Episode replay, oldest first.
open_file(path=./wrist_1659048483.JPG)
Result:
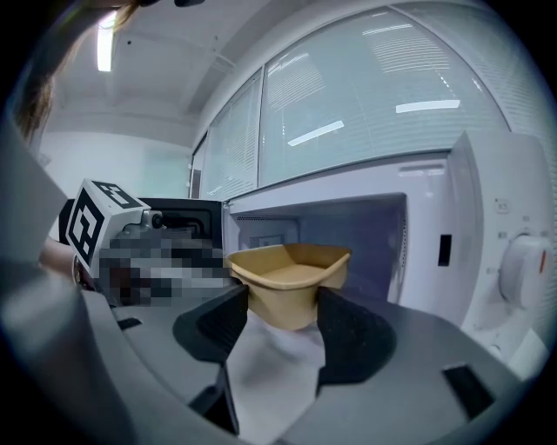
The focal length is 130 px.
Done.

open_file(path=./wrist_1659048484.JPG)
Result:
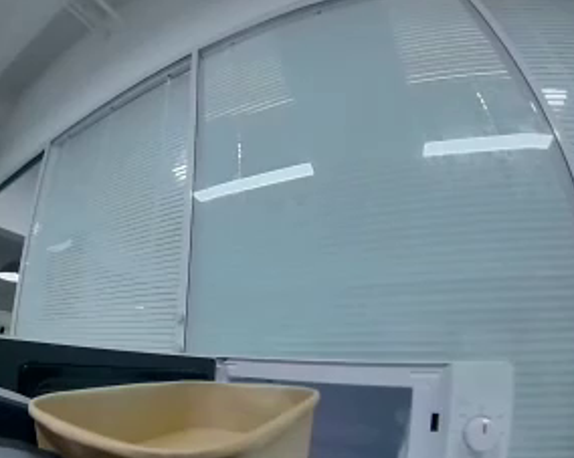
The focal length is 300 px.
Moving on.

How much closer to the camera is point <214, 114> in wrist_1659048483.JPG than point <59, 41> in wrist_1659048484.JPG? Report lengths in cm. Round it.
66
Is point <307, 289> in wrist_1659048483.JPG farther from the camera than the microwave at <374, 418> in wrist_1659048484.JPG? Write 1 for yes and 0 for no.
0
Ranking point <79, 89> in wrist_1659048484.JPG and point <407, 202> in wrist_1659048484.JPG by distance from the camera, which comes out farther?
point <79, 89> in wrist_1659048484.JPG
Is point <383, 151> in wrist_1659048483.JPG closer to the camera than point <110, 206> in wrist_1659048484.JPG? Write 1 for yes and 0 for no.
1
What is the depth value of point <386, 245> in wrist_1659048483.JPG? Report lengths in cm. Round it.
28
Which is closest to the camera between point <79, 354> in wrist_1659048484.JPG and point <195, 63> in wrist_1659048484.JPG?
point <79, 354> in wrist_1659048484.JPG
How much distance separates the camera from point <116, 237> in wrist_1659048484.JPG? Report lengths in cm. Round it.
106
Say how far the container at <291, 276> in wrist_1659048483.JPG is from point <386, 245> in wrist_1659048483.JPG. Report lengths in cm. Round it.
29
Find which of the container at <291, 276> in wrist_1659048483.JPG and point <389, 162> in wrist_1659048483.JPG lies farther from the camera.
container at <291, 276> in wrist_1659048483.JPG
